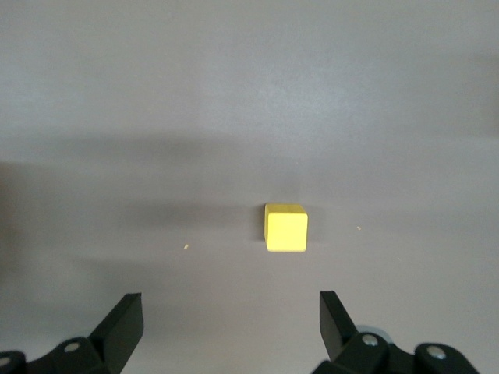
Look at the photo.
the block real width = 55 millimeters
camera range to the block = 379 millimeters
